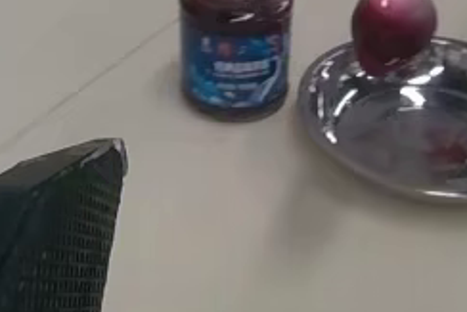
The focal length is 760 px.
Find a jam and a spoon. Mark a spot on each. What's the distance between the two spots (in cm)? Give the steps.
Jam: at (236, 0), depth ~ 34.6 cm
Spoon: at (393, 23), depth ~ 27.7 cm
Offset across the image ~ 6.7 cm
Depth offset = 34.6 - 27.7 = 6.9 cm
Total distance = sqrt(offset across the image**2 + depth offset**2) = sqrt(6.7**2 + 6.9**2) = 9.6 cm
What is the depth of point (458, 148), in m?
0.373
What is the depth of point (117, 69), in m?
0.424
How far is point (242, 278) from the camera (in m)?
0.303
